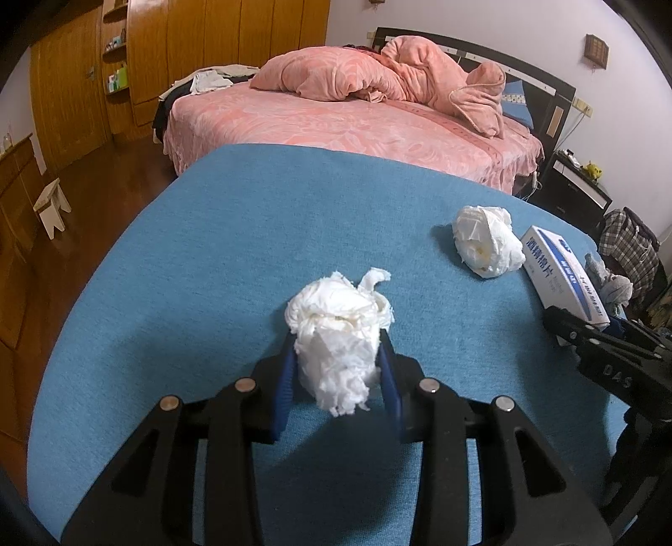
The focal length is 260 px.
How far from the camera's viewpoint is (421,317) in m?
0.15

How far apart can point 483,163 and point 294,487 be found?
76.5cm

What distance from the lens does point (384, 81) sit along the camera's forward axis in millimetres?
733

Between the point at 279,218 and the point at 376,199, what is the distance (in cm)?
8.9

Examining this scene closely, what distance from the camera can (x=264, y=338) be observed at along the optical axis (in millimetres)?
130

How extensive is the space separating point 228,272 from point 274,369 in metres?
0.09

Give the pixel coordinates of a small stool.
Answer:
(52, 206)

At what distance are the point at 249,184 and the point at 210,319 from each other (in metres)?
0.15

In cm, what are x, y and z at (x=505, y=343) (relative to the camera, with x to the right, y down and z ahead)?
(11.0, 4.4, 13.9)

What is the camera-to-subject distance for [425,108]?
831 millimetres

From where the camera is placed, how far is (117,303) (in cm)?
12.7

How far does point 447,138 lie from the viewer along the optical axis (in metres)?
0.60

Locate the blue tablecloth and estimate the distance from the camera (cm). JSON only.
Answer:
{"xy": [235, 251], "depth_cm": 16.8}

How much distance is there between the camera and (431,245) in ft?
0.63

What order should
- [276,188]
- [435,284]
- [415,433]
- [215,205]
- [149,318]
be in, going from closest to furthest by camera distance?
[415,433] → [149,318] → [435,284] → [215,205] → [276,188]

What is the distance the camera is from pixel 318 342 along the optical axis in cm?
9.4

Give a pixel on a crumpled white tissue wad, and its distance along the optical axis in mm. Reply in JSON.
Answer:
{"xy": [338, 331], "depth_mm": 96}

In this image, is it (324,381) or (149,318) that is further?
(149,318)

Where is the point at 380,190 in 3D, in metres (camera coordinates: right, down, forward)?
(0.041, -0.082, 0.236)

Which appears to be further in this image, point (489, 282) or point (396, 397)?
point (489, 282)
